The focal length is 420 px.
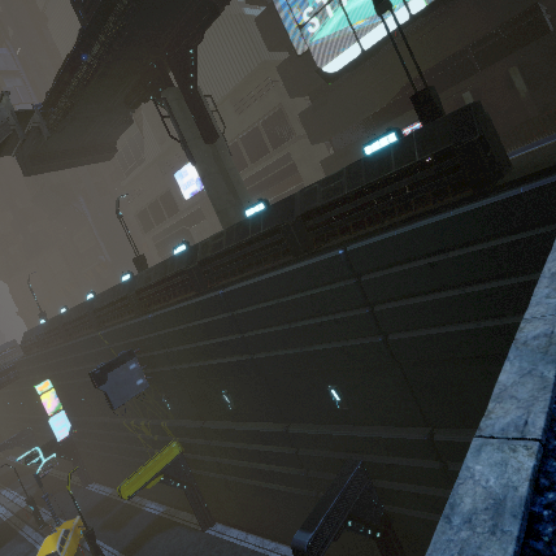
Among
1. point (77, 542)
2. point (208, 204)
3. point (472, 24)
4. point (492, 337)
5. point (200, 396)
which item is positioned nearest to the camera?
point (492, 337)

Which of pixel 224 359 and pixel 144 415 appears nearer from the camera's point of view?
pixel 224 359

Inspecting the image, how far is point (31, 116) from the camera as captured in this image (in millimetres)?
20668

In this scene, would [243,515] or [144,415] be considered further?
[144,415]

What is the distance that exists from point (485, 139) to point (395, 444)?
30.8 ft

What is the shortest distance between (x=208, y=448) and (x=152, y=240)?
28.6 metres

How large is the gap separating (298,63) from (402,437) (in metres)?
19.0

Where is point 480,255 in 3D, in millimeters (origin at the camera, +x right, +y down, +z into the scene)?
(4663, -575, 9964)

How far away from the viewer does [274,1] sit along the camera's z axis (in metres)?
21.2

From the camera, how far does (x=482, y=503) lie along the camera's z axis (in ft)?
5.64

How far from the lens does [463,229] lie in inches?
392

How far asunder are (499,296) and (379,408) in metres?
5.66

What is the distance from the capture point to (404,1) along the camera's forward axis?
1771 centimetres

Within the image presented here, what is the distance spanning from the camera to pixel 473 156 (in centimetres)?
966

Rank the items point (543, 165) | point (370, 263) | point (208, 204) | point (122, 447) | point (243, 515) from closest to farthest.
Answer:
point (543, 165) < point (370, 263) < point (243, 515) < point (122, 447) < point (208, 204)

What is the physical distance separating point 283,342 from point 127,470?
72.3ft

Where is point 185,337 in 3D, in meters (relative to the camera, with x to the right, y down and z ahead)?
(-4.29, 2.63, 19.11)

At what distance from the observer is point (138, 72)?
19.4 m

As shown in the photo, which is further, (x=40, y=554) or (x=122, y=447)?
(x=122, y=447)

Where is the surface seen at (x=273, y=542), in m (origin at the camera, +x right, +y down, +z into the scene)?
(-0.30, 12.19, 20.76)

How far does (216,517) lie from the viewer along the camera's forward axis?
2421cm

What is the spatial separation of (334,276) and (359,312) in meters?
1.29

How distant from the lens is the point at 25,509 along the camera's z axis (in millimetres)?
37182
